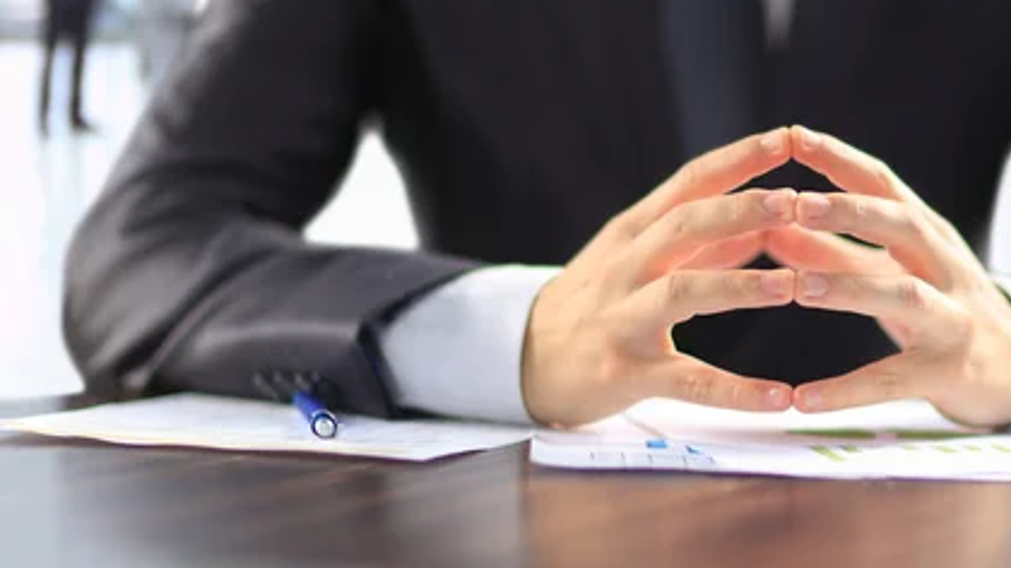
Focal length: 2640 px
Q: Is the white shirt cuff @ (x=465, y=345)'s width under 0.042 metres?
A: no
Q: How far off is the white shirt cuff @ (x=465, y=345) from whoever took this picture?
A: 1.25 metres
